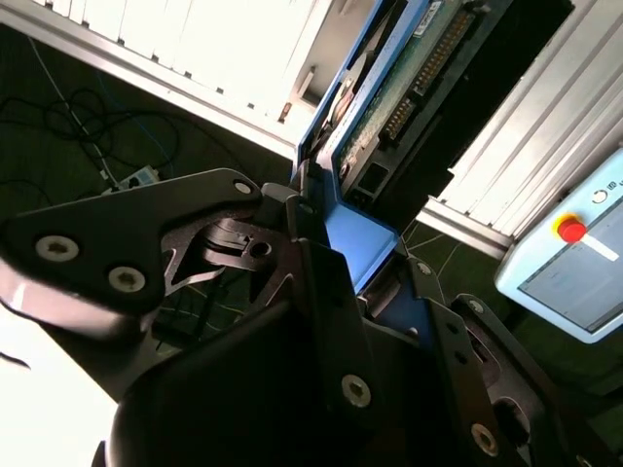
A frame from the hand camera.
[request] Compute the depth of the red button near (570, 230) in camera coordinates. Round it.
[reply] 47 cm
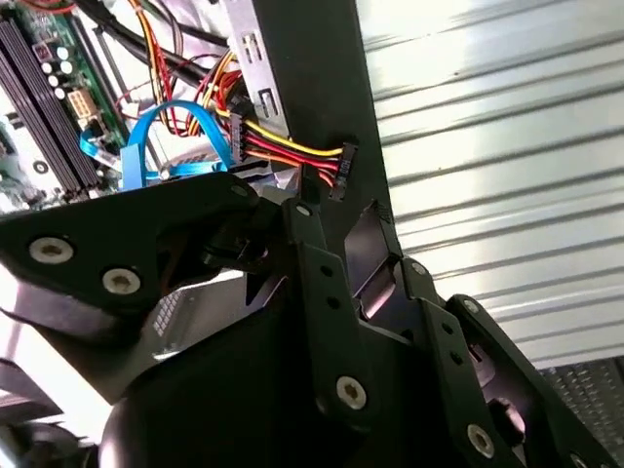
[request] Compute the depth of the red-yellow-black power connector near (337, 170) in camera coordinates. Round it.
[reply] 16 cm
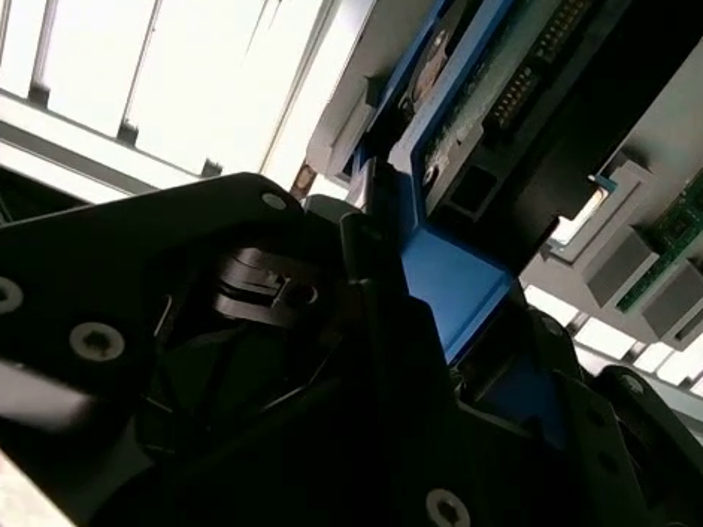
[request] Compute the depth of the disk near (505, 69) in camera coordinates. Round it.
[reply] 12 cm
